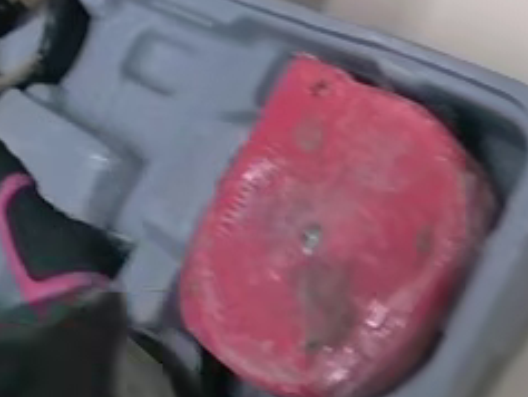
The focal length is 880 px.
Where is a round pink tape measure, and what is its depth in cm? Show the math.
Pixel: (326, 233)
Endpoints: (263, 388), (408, 99)
Apparent size = √((408 − 263)² + (388 − 99)²) = 323 px
Actual size ≈ 5.5 cm
Depth = focal length × actual size ÷ apparent size = 880 × 5.5 ÷ 323 = 15.0 cm
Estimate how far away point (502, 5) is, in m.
0.171
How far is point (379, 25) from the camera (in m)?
0.187
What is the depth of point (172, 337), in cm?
17.9
